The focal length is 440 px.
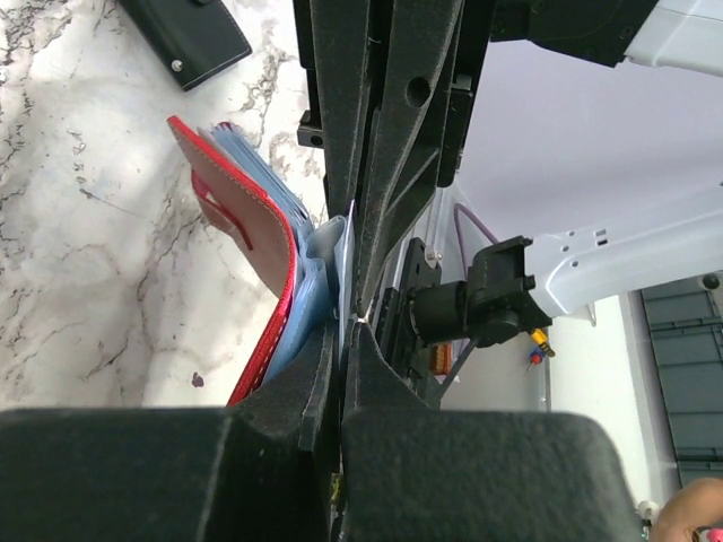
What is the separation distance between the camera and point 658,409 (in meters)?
2.01

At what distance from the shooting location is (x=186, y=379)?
0.26 m

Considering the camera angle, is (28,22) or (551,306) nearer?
(28,22)

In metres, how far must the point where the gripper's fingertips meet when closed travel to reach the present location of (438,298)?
0.32

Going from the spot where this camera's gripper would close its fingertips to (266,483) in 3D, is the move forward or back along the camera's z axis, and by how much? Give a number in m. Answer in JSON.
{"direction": "back", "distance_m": 0.102}

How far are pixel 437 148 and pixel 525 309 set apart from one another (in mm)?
252

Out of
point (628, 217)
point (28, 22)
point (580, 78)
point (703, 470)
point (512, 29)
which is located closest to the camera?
point (512, 29)

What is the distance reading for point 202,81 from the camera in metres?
0.30

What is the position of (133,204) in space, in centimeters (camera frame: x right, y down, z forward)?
(-13.5, -4.2, 25.7)

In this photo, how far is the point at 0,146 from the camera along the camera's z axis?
0.681 ft

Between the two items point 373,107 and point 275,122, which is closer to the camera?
point 373,107

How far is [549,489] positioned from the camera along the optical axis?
30 mm

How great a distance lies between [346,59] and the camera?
0.15 meters

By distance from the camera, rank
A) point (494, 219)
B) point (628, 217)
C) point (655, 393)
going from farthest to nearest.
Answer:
point (655, 393)
point (494, 219)
point (628, 217)

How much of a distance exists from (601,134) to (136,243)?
1.985 ft

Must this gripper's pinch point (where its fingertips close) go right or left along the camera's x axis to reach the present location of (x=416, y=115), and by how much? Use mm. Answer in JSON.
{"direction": "right", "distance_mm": 24}

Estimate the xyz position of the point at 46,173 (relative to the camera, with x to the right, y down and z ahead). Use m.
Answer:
(-0.161, -0.052, 0.222)

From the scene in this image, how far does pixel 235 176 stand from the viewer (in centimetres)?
14.5

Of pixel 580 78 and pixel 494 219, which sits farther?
pixel 494 219

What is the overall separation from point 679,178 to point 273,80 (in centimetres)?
58.7

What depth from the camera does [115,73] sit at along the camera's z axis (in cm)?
26.4

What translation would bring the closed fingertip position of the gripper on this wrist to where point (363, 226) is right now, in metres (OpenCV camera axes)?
(0.006, -0.037, 0.008)

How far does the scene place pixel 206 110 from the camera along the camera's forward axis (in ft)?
1.04

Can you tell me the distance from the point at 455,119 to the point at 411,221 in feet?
0.15

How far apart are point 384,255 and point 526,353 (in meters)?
0.74

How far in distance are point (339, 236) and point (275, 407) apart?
76 millimetres

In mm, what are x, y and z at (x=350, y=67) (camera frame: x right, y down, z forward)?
(-5, -70, 147)
